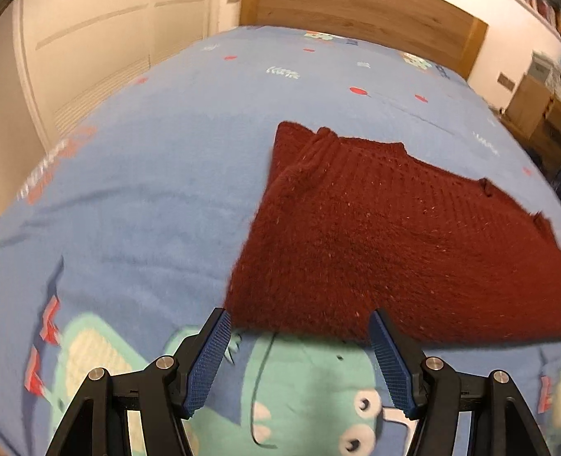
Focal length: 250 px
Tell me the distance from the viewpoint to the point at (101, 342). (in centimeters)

16.2 centimeters.

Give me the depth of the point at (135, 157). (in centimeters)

30.5 centimeters.

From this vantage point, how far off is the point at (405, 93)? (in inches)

23.1 inches.

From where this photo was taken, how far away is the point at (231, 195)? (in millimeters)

263 millimeters.

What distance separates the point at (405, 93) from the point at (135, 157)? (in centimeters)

68.5 centimeters.

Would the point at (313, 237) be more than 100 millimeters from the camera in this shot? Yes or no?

Yes.

